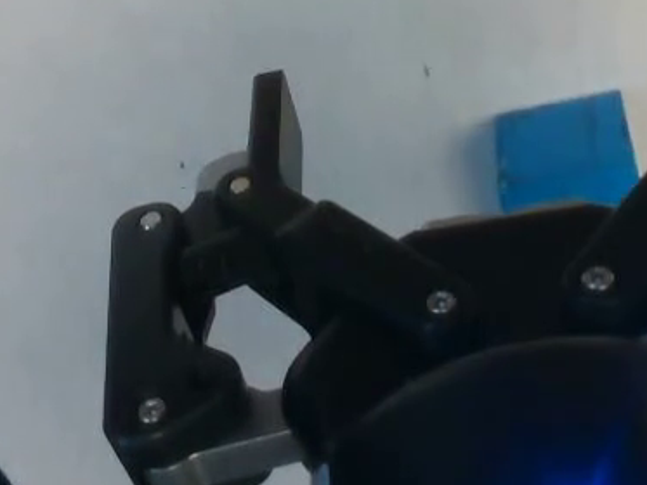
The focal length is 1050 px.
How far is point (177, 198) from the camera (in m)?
0.456
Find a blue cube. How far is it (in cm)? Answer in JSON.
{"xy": [561, 151], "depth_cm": 38.2}
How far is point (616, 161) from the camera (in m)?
0.367
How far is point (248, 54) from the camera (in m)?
0.409
